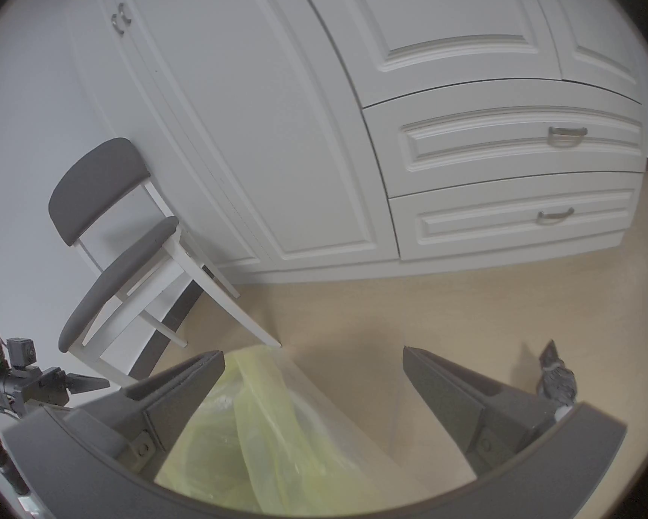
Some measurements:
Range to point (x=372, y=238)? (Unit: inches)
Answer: 18.9 in or so.
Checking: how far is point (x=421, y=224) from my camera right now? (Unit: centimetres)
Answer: 41.1 cm from the camera.
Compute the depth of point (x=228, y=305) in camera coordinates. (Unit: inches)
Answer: It's about 15.8 in away.
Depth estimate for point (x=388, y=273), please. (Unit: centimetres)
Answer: The camera is 56.4 cm from point (x=388, y=273).
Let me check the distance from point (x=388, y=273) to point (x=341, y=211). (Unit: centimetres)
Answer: Straight line: 24.5 cm.
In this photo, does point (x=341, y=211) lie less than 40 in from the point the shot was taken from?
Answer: Yes
